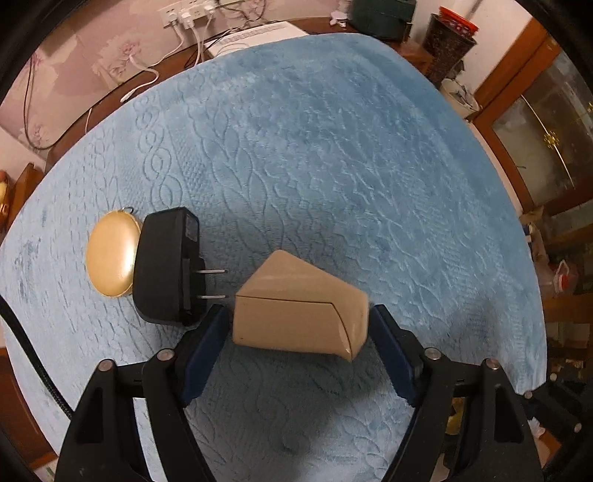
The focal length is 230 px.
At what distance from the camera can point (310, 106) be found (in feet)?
0.469

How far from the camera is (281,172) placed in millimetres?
131

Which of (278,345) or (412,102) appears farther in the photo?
(412,102)

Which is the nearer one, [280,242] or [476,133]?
[280,242]

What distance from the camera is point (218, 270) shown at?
11.7cm

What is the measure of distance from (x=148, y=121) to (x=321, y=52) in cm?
16.4

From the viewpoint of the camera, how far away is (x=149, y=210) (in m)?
0.124

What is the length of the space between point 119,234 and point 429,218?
0.191m

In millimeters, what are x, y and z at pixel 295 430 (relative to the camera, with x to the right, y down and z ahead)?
(-1, 111, 100)

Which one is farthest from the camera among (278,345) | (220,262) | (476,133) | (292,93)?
(476,133)

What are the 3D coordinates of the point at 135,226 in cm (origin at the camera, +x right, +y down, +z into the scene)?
(-9.3, -0.9, 10.8)

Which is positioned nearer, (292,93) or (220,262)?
(220,262)

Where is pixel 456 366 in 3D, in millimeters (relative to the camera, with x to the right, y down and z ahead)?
(61, 47, 61)

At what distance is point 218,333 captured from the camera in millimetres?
95

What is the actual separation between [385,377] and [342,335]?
5.4cm

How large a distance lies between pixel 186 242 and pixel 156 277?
0.023m

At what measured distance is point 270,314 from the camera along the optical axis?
9.3 cm

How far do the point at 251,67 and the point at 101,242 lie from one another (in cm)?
17.8

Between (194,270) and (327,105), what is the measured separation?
140 millimetres

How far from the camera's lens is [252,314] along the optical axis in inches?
3.67

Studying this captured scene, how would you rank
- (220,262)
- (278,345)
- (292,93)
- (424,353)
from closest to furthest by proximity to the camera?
1. (424,353)
2. (278,345)
3. (220,262)
4. (292,93)

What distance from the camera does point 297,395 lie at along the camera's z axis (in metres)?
0.106

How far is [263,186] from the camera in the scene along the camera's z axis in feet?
0.423
